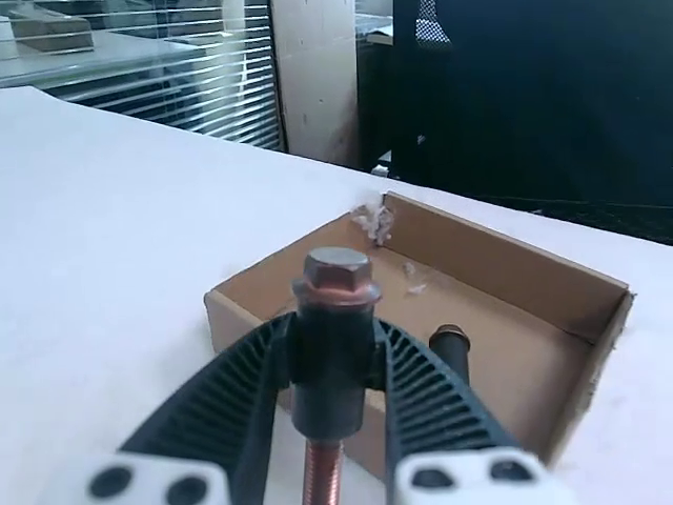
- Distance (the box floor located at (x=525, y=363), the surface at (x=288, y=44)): 960 millimeters
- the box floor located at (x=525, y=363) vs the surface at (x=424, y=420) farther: the box floor located at (x=525, y=363)
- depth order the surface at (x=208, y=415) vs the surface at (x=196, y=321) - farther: the surface at (x=196, y=321)
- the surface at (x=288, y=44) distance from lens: 1027 millimeters
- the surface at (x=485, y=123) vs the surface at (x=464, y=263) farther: the surface at (x=485, y=123)
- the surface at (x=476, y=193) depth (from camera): 583 millimeters
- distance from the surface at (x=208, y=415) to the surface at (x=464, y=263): 215 millimeters
